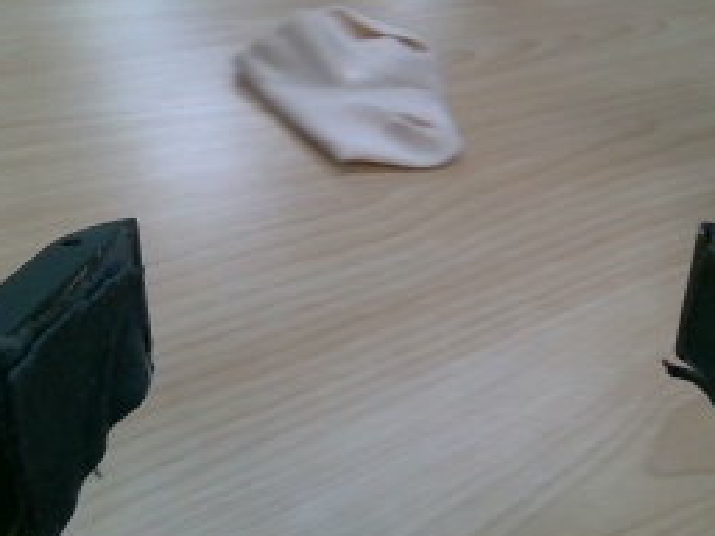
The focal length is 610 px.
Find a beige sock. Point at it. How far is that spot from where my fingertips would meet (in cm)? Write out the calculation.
Where the fingertips would meet: pixel (403, 280), depth: about 11.4 cm
Beige sock: pixel (342, 71), depth: about 27.4 cm
Ahead = object depth - fingertip depth = 27.4 - 11.4 = 16.0 cm
Right of the fingertips: about -1.4 cm
Down from the fingertips: about -8.4 cm
Straight-line distance = sqrt(ahead^2 + right^2 + down^2) = sqrt(16.0^2 + (-1.4)^2 + (-8.4)^2) = 18.1 cm
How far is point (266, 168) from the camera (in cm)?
24.3
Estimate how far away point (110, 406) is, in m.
0.08
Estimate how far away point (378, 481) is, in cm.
15.6
